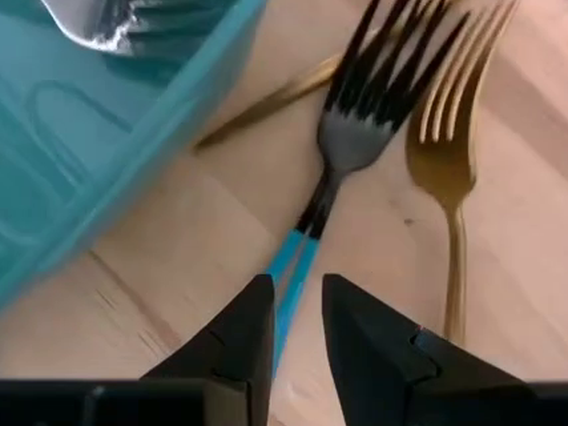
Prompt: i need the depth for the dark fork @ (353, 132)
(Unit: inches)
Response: 5.5 inches

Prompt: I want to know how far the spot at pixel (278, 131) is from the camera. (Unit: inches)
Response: 5.5 inches

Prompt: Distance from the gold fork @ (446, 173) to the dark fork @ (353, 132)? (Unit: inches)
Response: 1.3 inches

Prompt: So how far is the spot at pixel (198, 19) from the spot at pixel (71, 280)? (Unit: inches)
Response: 3.7 inches

